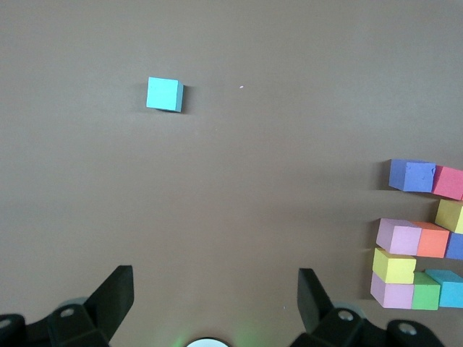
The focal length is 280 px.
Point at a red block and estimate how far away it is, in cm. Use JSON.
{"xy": [447, 186], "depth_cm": 58.1}
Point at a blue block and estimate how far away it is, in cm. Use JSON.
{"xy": [164, 92], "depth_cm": 55.5}
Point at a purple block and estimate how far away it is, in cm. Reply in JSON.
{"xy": [399, 235], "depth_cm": 59.9}
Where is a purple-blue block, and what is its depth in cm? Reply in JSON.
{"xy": [451, 254], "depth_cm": 60.2}
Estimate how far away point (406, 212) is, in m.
0.651
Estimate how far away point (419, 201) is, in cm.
64.6
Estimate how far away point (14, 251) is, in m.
0.680
